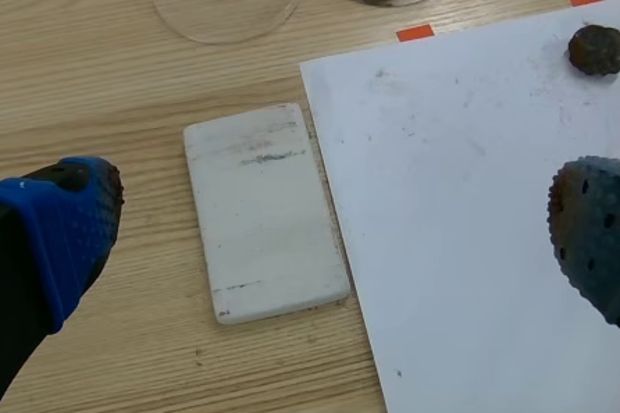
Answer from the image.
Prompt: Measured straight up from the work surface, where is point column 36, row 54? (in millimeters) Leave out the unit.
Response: 0

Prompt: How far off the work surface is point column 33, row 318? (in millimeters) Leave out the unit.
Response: 173

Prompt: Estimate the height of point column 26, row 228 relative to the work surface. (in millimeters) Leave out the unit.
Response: 181

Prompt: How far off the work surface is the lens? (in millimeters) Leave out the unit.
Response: 259

